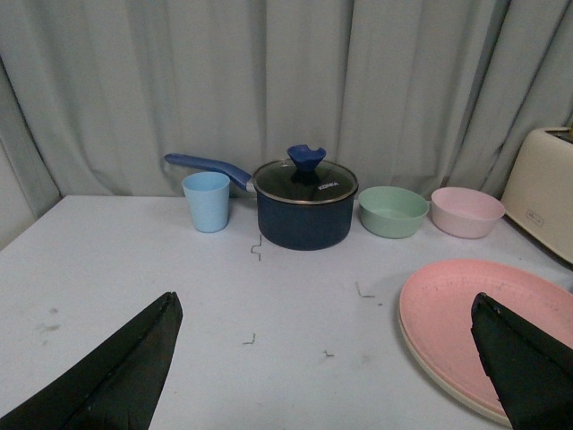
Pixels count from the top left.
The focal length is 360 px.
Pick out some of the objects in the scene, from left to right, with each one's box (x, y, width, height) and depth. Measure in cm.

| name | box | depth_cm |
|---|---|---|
| gray curtain | [0, 0, 573, 197] | 59.2 |
| dark blue saucepan | [165, 145, 193, 105] | 51.3 |
| light blue cup | [182, 172, 48, 61] | 55.1 |
| green bowl | [358, 186, 71, 52] | 66.8 |
| pink plate | [399, 259, 174, 167] | 45.2 |
| pink bowl | [432, 187, 73, 51] | 67.3 |
| cream toaster | [501, 128, 72, 136] | 58.3 |

